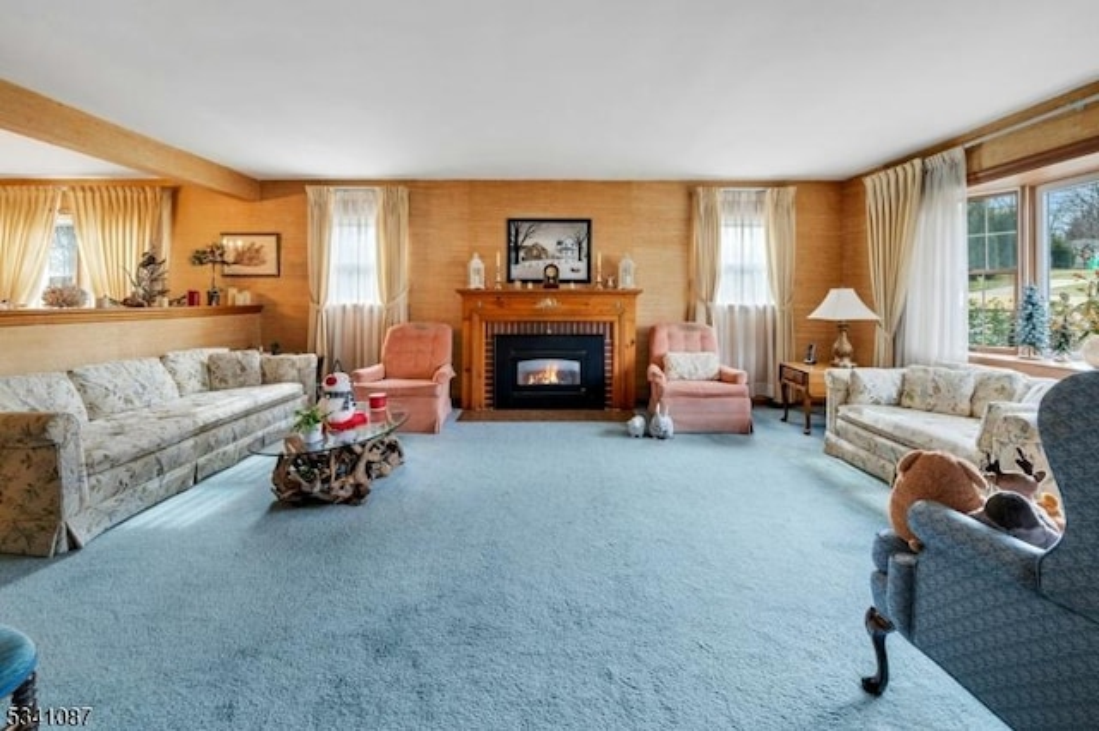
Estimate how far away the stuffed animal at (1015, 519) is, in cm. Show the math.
Opposite edges: (985, 501), (1061, 537)
Physical span ≈ 22.0 cm
Span in pixels = √((1061 − 985)² + (537 − 501)²) = 84 px
Focal length ≈ 550 px
Depth = focal length × physical span / span in pixels = 550 × 22.0 / 84 = 144.0 cm
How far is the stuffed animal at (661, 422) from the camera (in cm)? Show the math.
Opposite edges: (659, 402), (659, 438)
Physical span ≈ 34.4 cm
Span in pixels = 438 − 402 = 36 px
Depth = focal length × physical span / span in pixels = 550 × 34.4 / 36 = 525.6 cm
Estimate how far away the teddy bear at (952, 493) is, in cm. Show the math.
Opposite edges: (890, 527), (978, 469)
Physical span ≈ 31.4 cm
Span in pixels = √((978 − 890)² + (527 − 469)²) = 105 px
Depth = focal length × physical span / span in pixels = 550 × 31.4 / 105 = 164.5 cm
